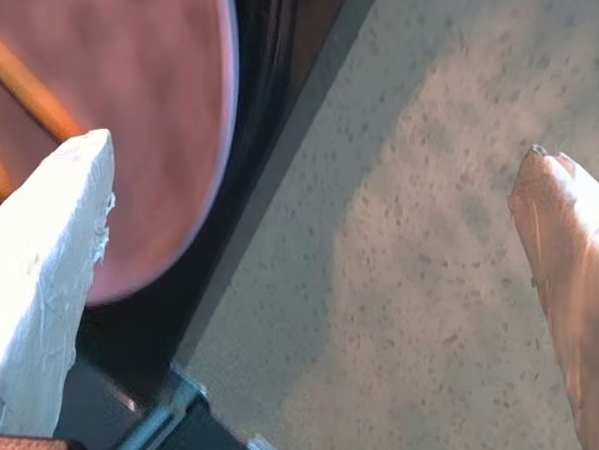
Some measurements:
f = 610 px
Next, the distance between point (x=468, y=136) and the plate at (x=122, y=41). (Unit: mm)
Measured point to point, point (x=468, y=136) and the plate at (x=122, y=41) are 136 millimeters apart.
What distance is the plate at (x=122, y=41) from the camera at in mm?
The plate at (x=122, y=41) sits 204 millimeters from the camera.
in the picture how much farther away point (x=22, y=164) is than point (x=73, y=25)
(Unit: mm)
Along the viewing axis, point (x=22, y=164) lies beyond point (x=73, y=25) by 43 millimeters.
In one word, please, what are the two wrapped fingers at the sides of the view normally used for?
Gripping
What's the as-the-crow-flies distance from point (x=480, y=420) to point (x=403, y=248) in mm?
A string stretched from point (x=480, y=420) to point (x=403, y=248) would measure 99 millimeters.
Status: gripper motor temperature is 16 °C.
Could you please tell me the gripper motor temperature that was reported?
The reported gripper motor temperature is 16 °C.
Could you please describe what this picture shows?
A close-up view from a gripper shows its two wrapped fingertips above a speckled grey surface, with a round pinkish object on a black area at the upper left.
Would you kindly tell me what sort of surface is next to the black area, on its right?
A speckled, greyish surface is to the right of the black area.
